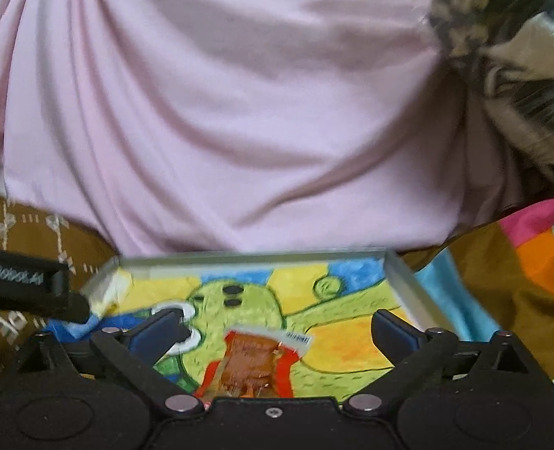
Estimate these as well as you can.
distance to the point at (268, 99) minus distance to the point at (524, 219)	158mm
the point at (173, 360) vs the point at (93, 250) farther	the point at (93, 250)
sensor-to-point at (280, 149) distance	389mm
